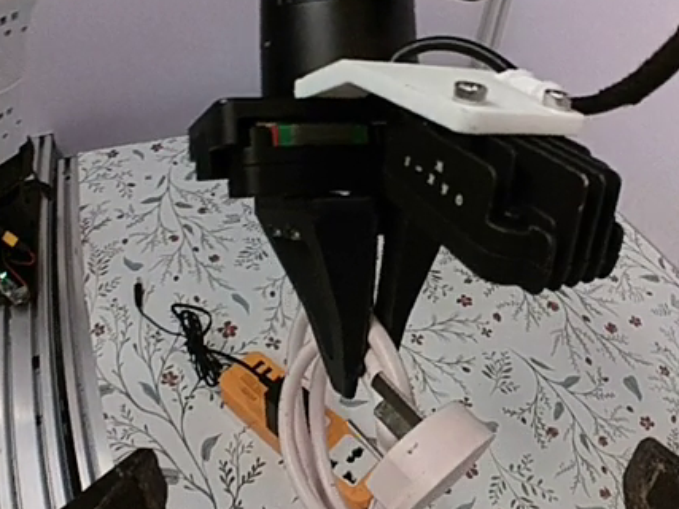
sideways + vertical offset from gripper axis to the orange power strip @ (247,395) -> Left by 11.3 centimeters / down by 22.4 centimeters.
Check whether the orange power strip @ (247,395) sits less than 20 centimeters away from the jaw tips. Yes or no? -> No.
